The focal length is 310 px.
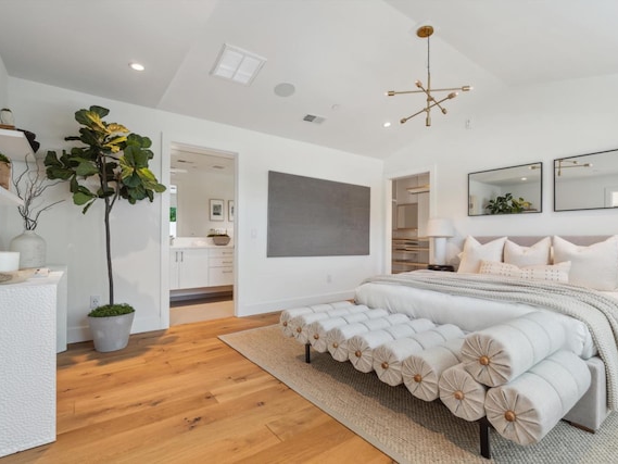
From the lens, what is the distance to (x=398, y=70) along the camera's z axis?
11.2ft

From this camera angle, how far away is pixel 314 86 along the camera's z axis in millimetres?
3494

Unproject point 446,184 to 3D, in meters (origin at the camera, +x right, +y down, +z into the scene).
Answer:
(2.07, -0.71, 4.61)

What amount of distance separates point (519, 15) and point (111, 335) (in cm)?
442

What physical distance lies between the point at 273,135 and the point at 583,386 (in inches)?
157

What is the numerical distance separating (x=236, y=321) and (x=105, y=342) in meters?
1.38

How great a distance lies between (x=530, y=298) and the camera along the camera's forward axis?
2007 millimetres

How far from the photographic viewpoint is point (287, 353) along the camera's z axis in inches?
109

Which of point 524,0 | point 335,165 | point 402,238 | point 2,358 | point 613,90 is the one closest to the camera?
point 2,358

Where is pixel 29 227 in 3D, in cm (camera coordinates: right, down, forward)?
(-247, -4, 286)

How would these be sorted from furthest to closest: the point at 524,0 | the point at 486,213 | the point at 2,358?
1. the point at 486,213
2. the point at 524,0
3. the point at 2,358

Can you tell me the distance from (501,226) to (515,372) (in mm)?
3233

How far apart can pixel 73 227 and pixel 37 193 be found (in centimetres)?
40

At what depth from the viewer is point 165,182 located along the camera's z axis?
11.6ft

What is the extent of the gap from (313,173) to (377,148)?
1.22 m

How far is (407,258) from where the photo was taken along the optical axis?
685 cm

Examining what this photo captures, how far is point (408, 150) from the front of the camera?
16.9 feet

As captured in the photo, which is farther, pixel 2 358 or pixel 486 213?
pixel 486 213

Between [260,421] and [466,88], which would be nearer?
[260,421]

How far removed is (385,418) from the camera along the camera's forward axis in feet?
5.79

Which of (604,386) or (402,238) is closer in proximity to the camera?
(604,386)

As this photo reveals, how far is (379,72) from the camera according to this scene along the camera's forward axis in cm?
342

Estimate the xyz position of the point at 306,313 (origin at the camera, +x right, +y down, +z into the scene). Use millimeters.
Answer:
(-14, 661, 2537)
